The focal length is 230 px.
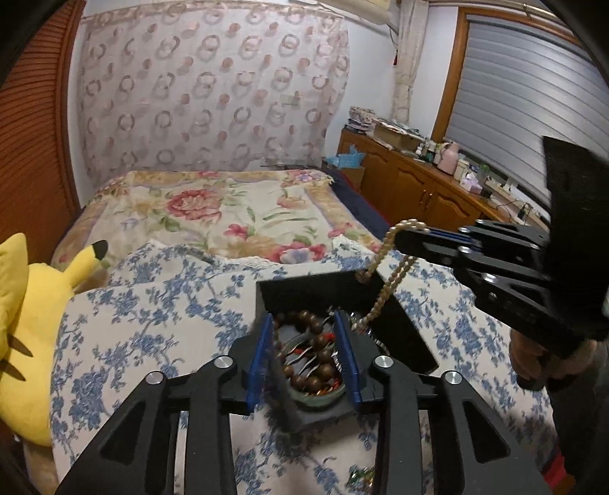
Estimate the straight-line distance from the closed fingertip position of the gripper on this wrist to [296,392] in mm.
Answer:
88

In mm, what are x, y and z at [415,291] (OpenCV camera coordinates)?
(162, 47, 312)

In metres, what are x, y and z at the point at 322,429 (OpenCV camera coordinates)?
(0.016, 0.145, 0.161)

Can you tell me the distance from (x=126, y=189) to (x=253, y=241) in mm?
732

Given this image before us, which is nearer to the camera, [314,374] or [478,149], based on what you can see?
[314,374]

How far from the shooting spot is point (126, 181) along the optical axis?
2.880ft

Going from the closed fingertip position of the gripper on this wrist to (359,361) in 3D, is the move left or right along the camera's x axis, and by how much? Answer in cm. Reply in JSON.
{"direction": "right", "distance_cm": 2.1}

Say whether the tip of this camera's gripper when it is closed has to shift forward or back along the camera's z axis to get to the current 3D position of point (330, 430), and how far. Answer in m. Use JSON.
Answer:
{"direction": "forward", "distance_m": 0.030}

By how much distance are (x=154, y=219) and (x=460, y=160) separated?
71.02 inches

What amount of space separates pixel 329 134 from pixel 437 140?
1.00 meters

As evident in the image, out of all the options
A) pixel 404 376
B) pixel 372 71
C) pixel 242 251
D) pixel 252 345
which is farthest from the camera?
pixel 372 71

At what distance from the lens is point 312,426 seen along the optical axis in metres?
0.13

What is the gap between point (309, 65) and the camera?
1442 millimetres

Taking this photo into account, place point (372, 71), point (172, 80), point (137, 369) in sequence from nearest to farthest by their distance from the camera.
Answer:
point (137, 369) < point (172, 80) < point (372, 71)

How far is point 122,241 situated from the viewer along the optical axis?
0.62m

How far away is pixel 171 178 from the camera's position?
1045 millimetres

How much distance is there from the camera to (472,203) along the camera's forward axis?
1.04 meters

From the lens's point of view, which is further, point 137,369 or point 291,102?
point 291,102

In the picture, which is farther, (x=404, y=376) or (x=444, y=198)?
(x=444, y=198)

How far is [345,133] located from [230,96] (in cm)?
109.9

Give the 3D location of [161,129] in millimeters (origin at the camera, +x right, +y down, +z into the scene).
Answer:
(-1101, -1006, 1357)

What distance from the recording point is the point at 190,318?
0.721ft

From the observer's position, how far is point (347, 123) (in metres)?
1.97

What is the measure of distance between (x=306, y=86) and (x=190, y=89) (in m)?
0.94

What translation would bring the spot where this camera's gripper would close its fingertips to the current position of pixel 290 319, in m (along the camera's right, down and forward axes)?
(-0.014, 0.027, 0.105)

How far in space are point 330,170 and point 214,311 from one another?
140.1 centimetres

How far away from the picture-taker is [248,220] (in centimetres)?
88.6
